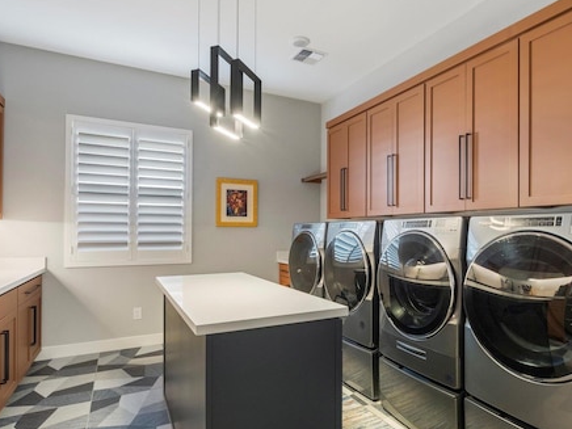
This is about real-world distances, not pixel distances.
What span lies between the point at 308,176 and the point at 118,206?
7.35 feet

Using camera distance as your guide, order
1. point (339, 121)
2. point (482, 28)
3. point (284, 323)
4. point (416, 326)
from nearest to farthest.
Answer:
point (284, 323)
point (416, 326)
point (482, 28)
point (339, 121)

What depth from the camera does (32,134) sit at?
3.54 metres

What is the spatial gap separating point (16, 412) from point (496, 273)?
10.2 feet

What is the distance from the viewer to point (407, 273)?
2220mm

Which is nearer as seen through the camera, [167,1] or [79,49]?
[167,1]

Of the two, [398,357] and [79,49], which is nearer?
[398,357]

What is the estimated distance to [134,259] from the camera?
3.83 meters

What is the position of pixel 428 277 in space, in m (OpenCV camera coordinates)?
(0.83, 0.37, 2.06)

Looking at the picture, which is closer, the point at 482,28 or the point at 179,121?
the point at 482,28

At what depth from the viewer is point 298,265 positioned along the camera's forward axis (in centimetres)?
353

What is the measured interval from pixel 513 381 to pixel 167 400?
2148 mm

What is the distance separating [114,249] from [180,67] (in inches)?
78.5

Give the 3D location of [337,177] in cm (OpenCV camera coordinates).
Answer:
(52, -35, 359)

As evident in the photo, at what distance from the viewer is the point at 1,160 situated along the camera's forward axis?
3.42m

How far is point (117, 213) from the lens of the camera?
12.4 ft

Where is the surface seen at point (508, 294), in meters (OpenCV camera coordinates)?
(1.02, 0.37, 1.60)

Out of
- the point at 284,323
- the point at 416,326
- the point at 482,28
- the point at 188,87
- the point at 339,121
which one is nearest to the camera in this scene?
the point at 284,323

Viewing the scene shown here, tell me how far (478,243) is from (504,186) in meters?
0.44

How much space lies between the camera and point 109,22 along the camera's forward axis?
3133 mm

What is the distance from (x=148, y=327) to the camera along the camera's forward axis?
12.7ft

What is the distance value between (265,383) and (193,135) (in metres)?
3.32

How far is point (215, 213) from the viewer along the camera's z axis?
4.25 m
